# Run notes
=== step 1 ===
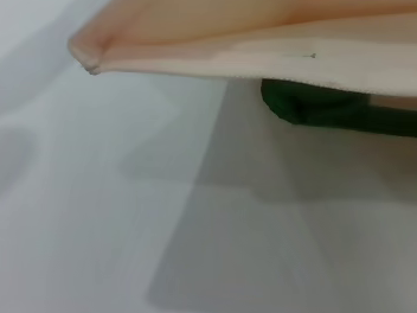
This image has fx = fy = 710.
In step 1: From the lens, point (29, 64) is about 50.6 cm away.
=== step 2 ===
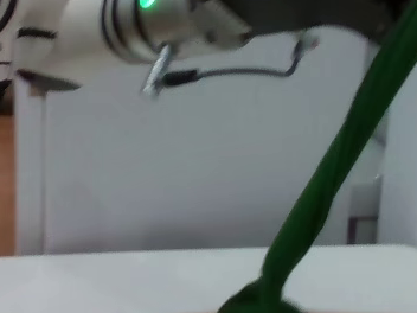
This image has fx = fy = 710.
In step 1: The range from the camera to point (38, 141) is 42.9 cm.
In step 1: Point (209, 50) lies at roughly 29.1 cm from the camera.
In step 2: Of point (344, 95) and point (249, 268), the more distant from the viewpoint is point (344, 95).
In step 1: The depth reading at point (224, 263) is 32.8 cm.
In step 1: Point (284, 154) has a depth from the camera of 37.9 cm.
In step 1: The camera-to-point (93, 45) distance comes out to 29.5 cm.
